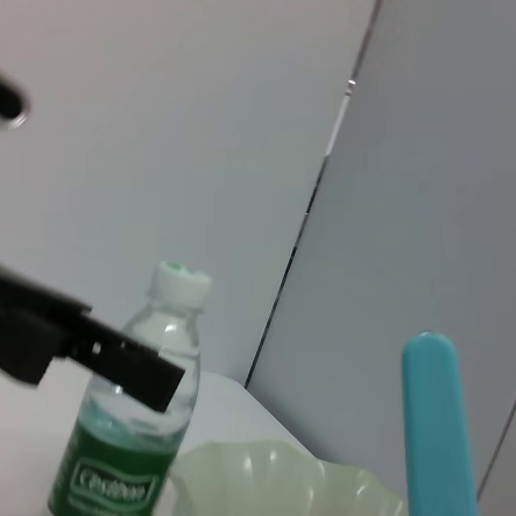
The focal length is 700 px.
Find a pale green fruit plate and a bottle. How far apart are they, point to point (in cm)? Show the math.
Pale green fruit plate: at (262, 500), depth ~ 50.3 cm
Bottle: at (122, 447), depth ~ 36.9 cm
Gap in the image plane ~ 9.8 cm
Depth gap = 50.3 - 36.9 = 13.4 cm
Straight-line distance = sqrt(gap in the image plane**2 + depth gap**2) = sqrt(9.8**2 + 13.4**2) = 16.6 cm
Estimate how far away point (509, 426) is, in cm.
54.3
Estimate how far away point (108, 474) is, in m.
0.370
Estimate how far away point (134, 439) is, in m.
0.370
